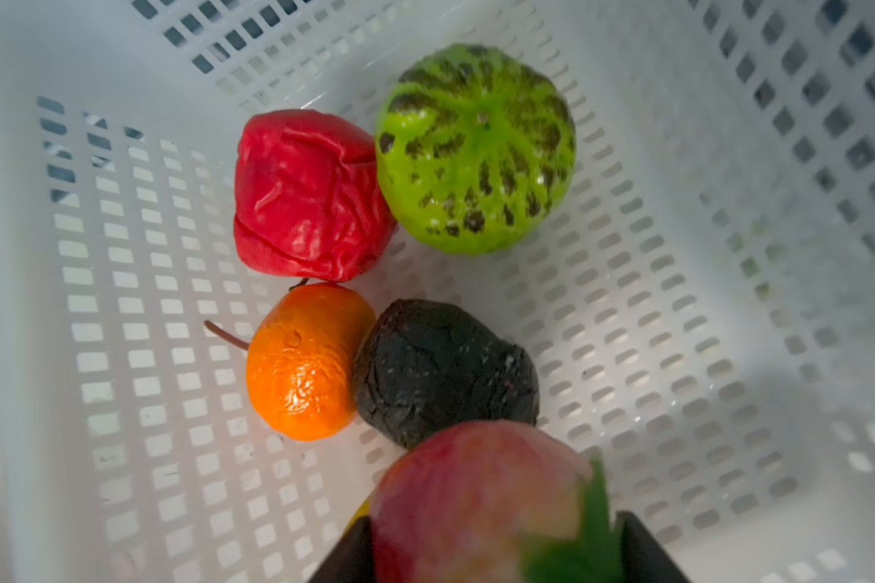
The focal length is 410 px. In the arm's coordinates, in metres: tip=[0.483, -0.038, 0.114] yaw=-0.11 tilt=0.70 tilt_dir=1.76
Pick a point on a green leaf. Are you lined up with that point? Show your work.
Green leaf: at (567, 570)
Going straight down, the gripper lands at: (482, 528)
Error right in the picture ≈ 0.020 m
Error up in the picture ≈ 0.000 m
Picture right, in the arm's axes = (cos(yaw), sin(yaw)) = (cos(-0.11), sin(-0.11)) = (0.994, -0.110)
Picture up, in the arm's axes = (-sin(yaw), cos(yaw)) = (0.110, 0.994)
Move = error right * picture right + error up * picture up = 0.020 * (0.994, -0.110) + 0.000 * (0.110, 0.994) = (0.020, -0.002) m
New position = tip + move = (0.483, -0.038) + (0.020, -0.002) = (0.503, -0.040) m
Distance to move = sqrt(0.020^2 + (-0.002)^2) = 0.02010 m
Lined up (within 0.02 m)? 0.02010 >= 0.02, so no
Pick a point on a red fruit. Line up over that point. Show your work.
Red fruit: at (306, 198)
Going straight down, the gripper lands at: (482, 528)
Error right in the picture ≈ -0.077 m
Error up in the picture ≈ 0.095 m
Picture right, in the arm's axes = (cos(yaw), sin(yaw)) = (cos(-0.11), sin(-0.11)) = (0.994, -0.110)
Picture up, in the arm's axes = (-sin(yaw), cos(yaw)) = (0.110, 0.994)
Move = error right * picture right + error up * picture up = -0.077 * (0.994, -0.110) + 0.095 * (0.110, 0.994) = (-0.066, 0.103) m
New position = tip + move = (0.483, -0.038) + (-0.066, 0.103) = (0.417, 0.065) m
Distance to move = sqrt((-0.066)^2 + 0.103^2) = 0.122 m
Lined up to begin with (within 0.02 m)? 0.122 >= 0.02, so no
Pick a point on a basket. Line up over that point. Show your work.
Basket: at (2, 236)
Going straight down, the gripper lands at: (482, 528)
Error right in the picture ≈ -0.160 m
Error up in the picture ≈ 0.074 m
Picture right, in the arm's axes = (cos(yaw), sin(yaw)) = (cos(-0.11), sin(-0.11)) = (0.994, -0.110)
Picture up, in the arm's axes = (-sin(yaw), cos(yaw)) = (0.110, 0.994)
Move = error right * picture right + error up * picture up = -0.160 * (0.994, -0.110) + 0.074 * (0.110, 0.994) = (-0.151, 0.091) m
New position = tip + move = (0.483, -0.038) + (-0.151, 0.091) = (0.332, 0.053) m
Distance to move = sqrt((-0.151)^2 + 0.091^2) = 0.176 m
Lined up to begin with (within 0.02 m)? 0.176 >= 0.02, so no
